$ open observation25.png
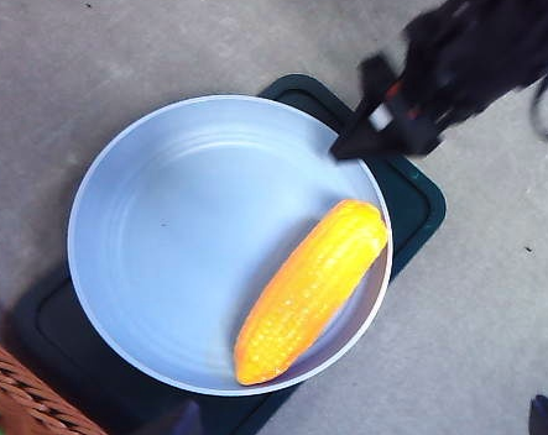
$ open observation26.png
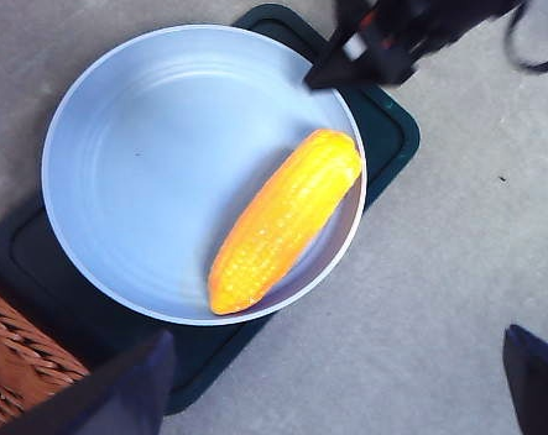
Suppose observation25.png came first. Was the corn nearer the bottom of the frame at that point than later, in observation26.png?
Yes
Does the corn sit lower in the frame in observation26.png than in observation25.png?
No
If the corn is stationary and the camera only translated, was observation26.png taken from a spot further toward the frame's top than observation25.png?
No
